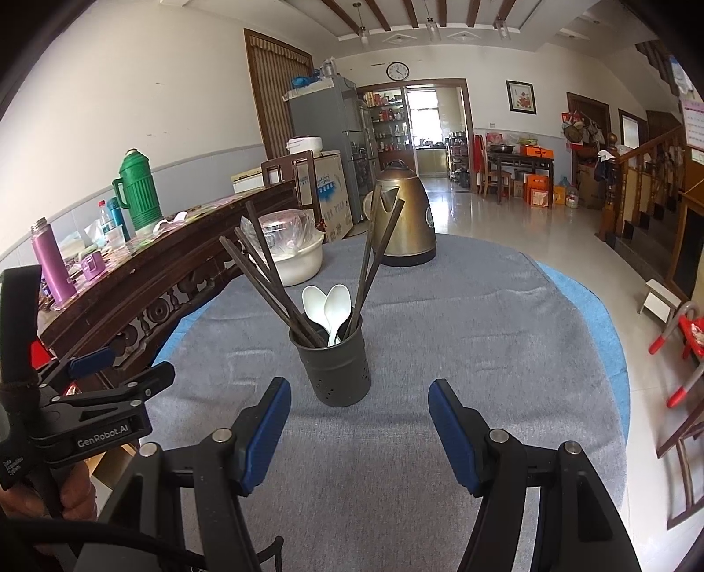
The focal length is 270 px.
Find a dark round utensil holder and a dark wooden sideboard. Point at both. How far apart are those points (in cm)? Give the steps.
Dark round utensil holder: pixel (338, 370), depth ≈ 27.9 cm
Dark wooden sideboard: pixel (130, 308), depth ≈ 42.3 cm
Difference in the image plane ≈ 45.9 cm
Depth difference = 42.3 − 27.9 = 14.4 cm
Straight-line distance = √(difference in the image plane² + depth difference²) = √(45.9² + 14.4²) = 48.1 cm
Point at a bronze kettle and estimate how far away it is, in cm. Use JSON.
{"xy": [412, 245], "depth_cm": 56.9}
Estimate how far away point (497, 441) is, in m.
0.076
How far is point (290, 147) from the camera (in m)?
2.084
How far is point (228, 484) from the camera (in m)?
0.062
